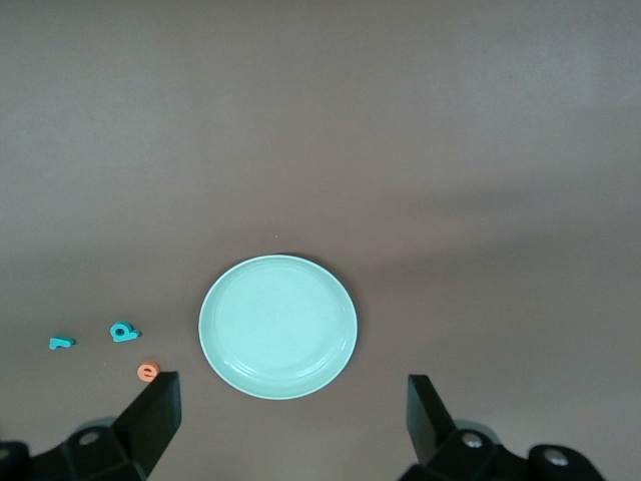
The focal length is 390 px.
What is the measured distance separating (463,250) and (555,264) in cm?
12.7

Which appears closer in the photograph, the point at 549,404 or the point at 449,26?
the point at 449,26

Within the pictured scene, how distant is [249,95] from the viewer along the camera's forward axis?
444mm

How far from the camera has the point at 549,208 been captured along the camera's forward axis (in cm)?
48.7

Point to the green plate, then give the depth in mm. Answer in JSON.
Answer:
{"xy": [277, 325], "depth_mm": 509}

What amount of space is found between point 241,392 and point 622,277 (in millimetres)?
537

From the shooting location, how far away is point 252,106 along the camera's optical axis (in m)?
0.447

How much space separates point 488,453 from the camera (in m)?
0.099

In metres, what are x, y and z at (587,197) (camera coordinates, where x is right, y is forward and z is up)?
(0.334, 0.485, 0.056)

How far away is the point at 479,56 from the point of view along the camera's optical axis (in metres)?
0.443

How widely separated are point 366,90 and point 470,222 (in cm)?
20.7

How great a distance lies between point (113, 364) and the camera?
1.694ft

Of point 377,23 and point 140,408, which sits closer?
point 140,408

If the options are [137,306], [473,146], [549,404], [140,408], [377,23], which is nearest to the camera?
[140,408]

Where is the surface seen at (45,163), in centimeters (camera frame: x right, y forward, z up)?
(-32.7, 45.3, 9.2)

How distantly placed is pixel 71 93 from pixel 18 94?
5.9 cm

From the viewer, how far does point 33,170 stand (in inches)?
17.88

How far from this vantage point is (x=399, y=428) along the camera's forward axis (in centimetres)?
55.6
